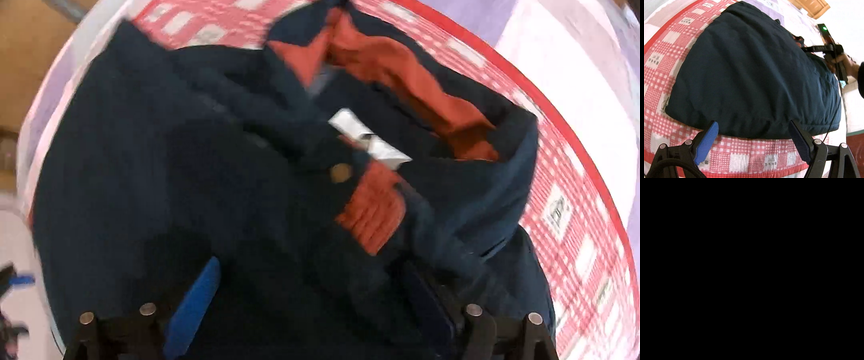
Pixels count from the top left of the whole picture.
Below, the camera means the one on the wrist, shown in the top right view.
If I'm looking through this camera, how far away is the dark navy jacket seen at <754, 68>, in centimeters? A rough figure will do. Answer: It's roughly 15 cm from the lens.
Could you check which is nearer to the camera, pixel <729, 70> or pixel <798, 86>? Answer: The nearer one is pixel <729, 70>.
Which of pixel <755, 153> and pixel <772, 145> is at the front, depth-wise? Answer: It looks like pixel <755, 153> is nearer.
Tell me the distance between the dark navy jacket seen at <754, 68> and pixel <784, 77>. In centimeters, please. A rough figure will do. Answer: That's roughly 6 cm.
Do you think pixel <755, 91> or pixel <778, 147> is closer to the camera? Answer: Looks like pixel <755, 91>.
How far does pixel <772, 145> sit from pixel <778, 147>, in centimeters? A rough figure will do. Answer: Roughly 2 cm.
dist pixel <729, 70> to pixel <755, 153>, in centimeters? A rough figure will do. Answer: Looks like 17 cm.
